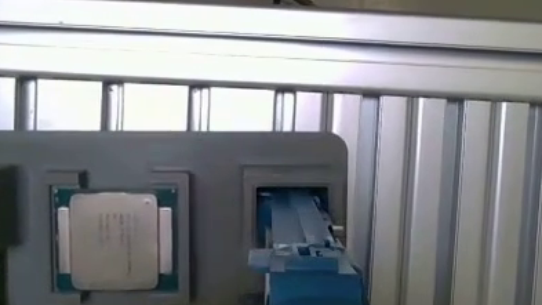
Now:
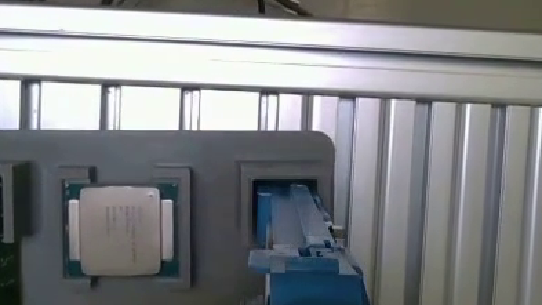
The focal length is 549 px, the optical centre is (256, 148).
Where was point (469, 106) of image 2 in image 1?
[504, 104]
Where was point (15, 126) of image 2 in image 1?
[10, 127]
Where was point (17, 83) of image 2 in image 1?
[12, 80]
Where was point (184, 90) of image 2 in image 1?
[192, 88]
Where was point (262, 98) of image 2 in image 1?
[278, 97]
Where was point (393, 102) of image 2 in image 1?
[421, 101]
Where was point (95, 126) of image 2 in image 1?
[96, 127]
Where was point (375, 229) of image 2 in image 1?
[401, 239]
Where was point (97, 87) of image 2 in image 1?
[98, 85]
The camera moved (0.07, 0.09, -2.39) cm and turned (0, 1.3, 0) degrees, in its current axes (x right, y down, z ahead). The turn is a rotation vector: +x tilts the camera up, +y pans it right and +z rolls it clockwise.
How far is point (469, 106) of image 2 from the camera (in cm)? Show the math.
Match in image 1: (504, 104)
Lens distortion: small
Corrected for the turn = (504, 104) rotated by (0, -1.3, 0) degrees = (489, 104)
Parallax in x = 489 - 469 = 20 px
Pixels from centre = 489 - 256 = 233 px
Depth = (focal length · move right - pixels from centre · move ahead) / parallax = (549 · 0.07 - 233 · (-2.39)) / 20 = (38.43 - (-556.87)) / 20 = 595.3 / 20 = 29.8 cm
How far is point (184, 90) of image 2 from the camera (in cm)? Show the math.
Match in image 1: (192, 88)
Lens distortion: small
Corrected for the turn = (192, 88) rotated by (0, -1.3, 0) degrees = (179, 88)
Parallax in x = 179 - 184 = -5 px, too small to triangulate
Estimated depth ≈ 28.2 cm
